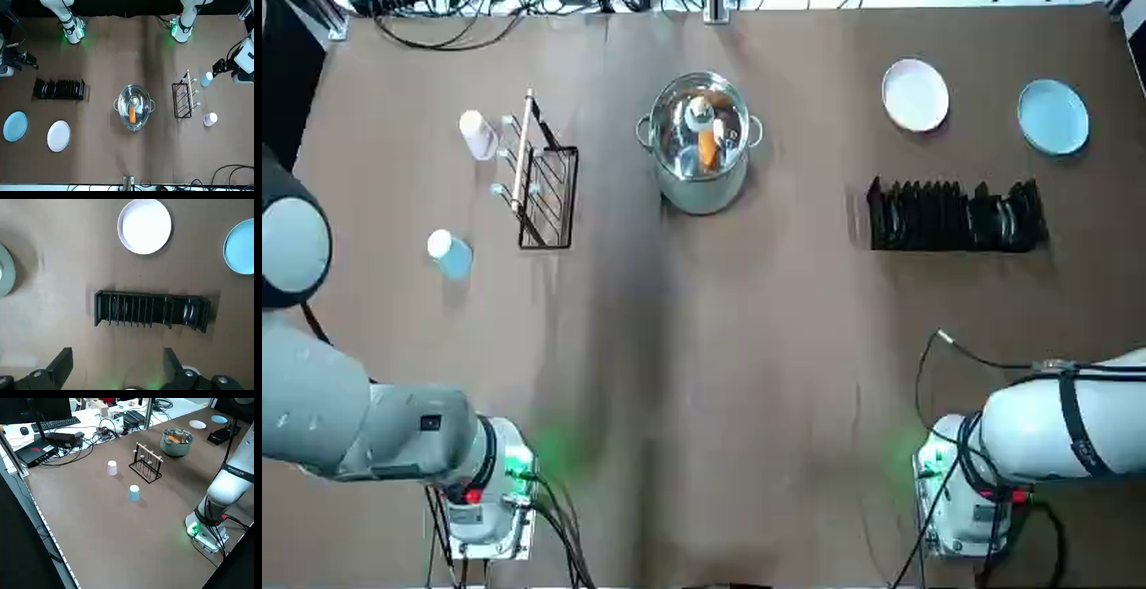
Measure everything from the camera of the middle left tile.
<question>to reach the drying rack located at x=151, y=311 do the jaws go right? Answer yes or no.</question>
<answer>yes</answer>
<question>Advance the TCP 90cm along its approach direction: would it remain short of the drying rack located at x=151, y=311? Answer yes or no.</question>
<answer>no</answer>
